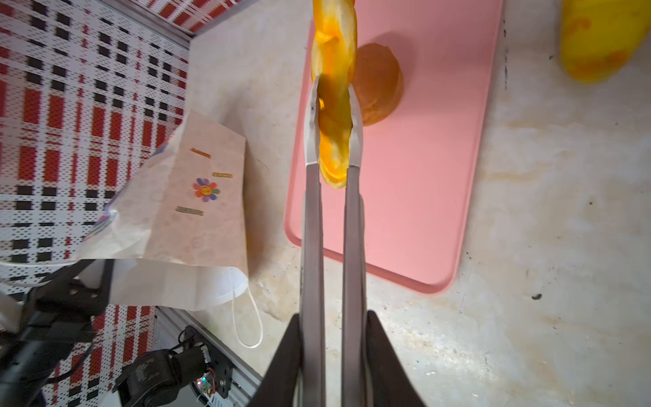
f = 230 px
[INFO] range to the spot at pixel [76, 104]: 54.6 centimetres
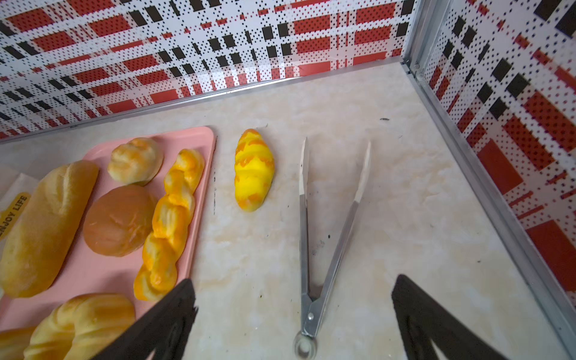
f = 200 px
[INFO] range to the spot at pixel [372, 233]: 24.5 centimetres
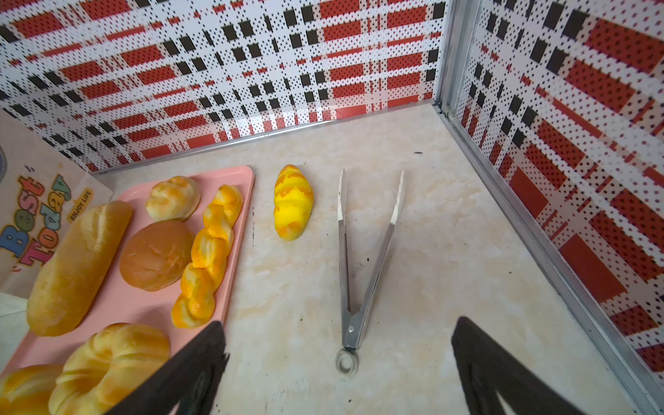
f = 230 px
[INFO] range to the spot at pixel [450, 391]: 20.8 centimetres
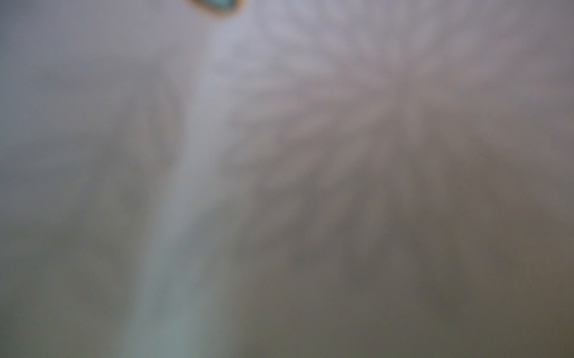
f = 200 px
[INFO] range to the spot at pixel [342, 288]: 4.1 centimetres
